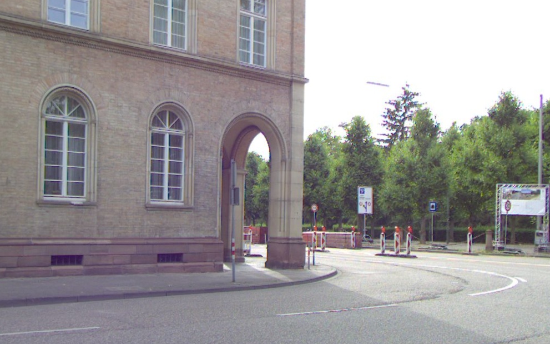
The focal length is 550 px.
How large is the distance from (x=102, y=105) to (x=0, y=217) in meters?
3.83

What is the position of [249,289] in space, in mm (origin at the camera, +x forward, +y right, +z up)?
(11999, -581, -2497)

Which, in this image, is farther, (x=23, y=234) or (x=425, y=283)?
(x=425, y=283)

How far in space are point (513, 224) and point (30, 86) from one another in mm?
61479

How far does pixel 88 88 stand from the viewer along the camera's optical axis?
1374 cm

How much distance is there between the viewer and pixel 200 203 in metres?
15.8

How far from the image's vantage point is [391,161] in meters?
46.7

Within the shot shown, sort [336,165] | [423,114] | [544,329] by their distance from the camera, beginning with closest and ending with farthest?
[544,329]
[423,114]
[336,165]

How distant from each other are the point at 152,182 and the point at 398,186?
33479mm

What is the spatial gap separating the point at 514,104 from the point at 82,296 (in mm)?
37068

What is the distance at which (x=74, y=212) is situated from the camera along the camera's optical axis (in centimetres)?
1328

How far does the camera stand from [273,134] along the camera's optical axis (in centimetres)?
1803

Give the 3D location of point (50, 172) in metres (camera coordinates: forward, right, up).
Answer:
(13.55, -5.84, 0.02)

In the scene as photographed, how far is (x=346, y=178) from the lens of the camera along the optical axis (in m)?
50.3

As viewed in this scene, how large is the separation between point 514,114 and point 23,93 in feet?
118

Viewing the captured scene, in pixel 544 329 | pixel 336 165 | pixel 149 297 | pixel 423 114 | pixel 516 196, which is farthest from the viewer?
pixel 336 165

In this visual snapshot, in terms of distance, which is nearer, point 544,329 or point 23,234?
point 544,329

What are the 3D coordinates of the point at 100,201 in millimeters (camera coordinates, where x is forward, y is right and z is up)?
(13759, -4564, -716)

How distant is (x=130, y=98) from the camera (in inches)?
571

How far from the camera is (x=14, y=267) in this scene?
12.0 metres

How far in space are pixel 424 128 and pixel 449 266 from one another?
91.4ft

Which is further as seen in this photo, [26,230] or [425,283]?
[425,283]

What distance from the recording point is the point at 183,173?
15.6 m
